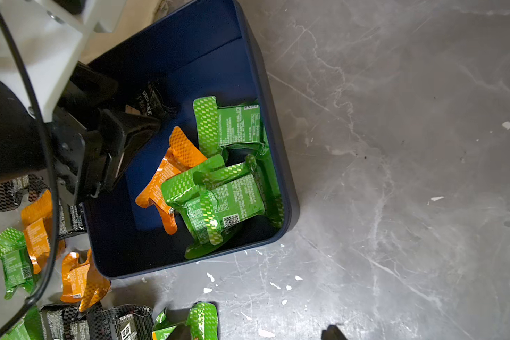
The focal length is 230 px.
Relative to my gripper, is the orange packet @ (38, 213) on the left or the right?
left
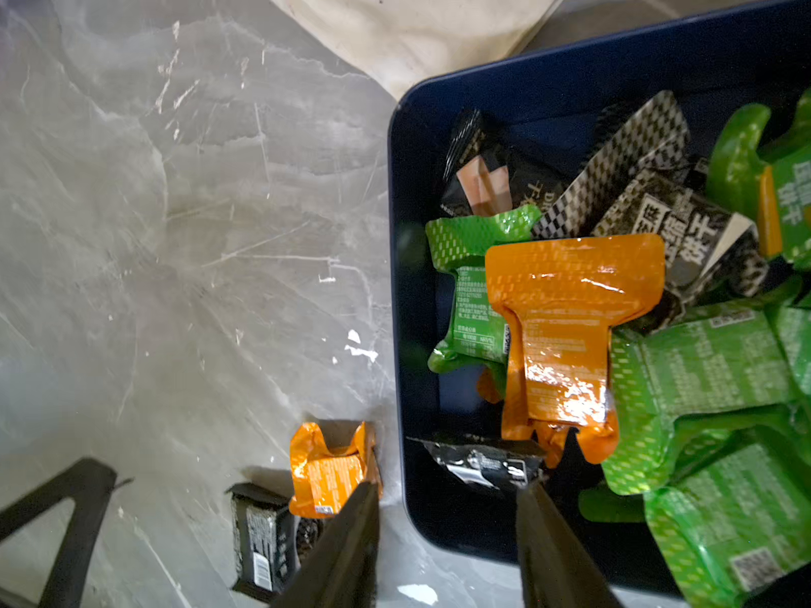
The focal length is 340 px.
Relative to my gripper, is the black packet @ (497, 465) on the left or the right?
right
